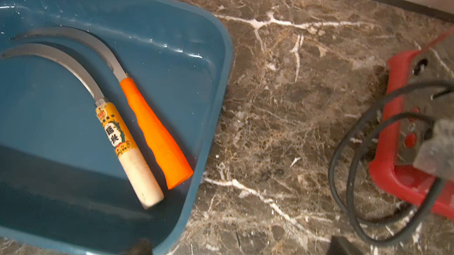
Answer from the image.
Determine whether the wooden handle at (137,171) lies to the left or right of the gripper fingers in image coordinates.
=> left
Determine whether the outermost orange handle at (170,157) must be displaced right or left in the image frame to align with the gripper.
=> right
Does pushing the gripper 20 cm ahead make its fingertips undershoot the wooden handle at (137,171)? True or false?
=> False.
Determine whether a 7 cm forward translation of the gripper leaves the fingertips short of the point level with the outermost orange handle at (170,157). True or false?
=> True.
